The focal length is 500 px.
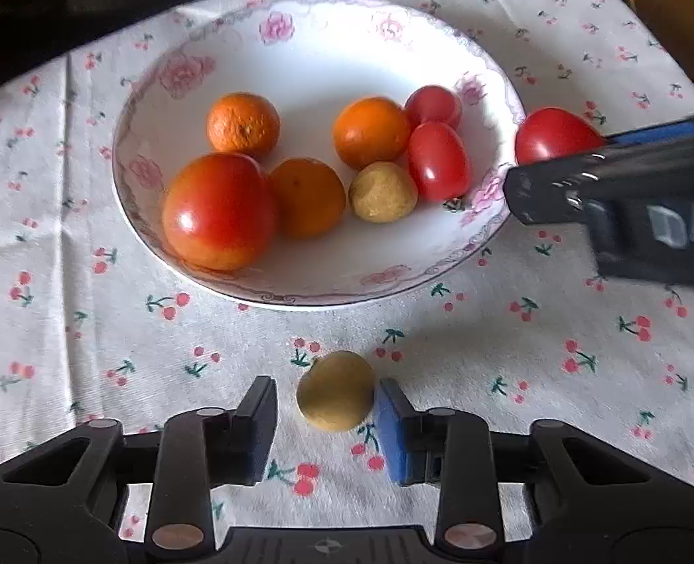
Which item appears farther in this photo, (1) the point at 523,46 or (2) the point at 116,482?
(1) the point at 523,46

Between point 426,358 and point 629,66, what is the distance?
0.250 m

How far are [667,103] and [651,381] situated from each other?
7.48 inches

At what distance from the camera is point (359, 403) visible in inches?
5.77

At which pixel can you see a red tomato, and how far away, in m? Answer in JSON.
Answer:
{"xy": [558, 135], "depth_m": 0.137}

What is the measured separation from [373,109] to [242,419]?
142 millimetres

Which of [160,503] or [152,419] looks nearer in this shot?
[160,503]

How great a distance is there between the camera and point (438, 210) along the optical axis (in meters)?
0.206

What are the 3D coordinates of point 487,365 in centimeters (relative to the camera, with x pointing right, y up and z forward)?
(5.7, -3.4, 19.2)

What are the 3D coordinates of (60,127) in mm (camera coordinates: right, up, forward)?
(-168, 91, 246)

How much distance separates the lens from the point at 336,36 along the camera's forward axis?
0.818 feet

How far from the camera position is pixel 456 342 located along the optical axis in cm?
19.6

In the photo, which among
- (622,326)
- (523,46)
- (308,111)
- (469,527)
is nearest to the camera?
(469,527)

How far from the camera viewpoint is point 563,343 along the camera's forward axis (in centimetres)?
19.5

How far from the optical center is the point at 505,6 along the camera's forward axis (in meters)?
0.287

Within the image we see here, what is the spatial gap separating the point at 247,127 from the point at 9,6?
25.3 cm

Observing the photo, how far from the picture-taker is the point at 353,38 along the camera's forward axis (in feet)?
0.817

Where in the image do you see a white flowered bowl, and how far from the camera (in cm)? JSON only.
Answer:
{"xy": [301, 297], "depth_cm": 17.1}

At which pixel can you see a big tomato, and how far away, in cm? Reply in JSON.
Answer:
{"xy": [218, 212], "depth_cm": 16.1}

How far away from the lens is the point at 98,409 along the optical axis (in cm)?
17.9
